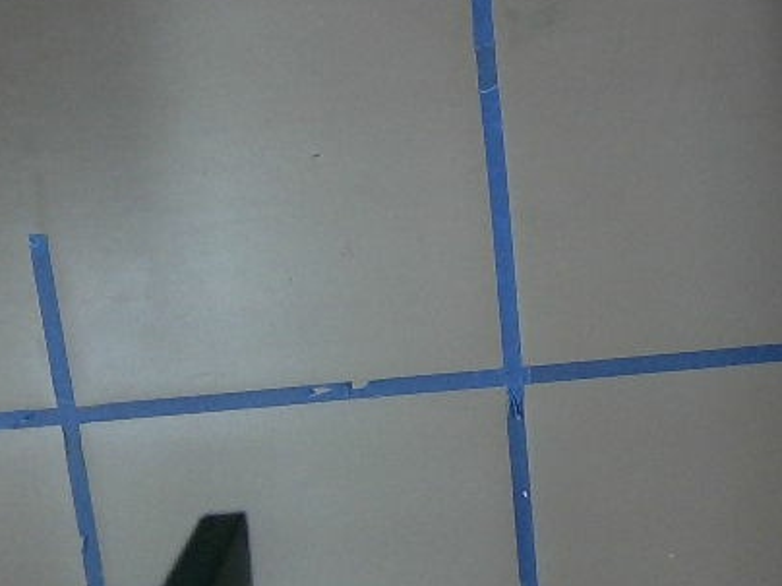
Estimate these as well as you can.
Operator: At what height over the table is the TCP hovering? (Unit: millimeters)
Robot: 319 mm
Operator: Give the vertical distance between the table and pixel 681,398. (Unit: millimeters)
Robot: 0 mm
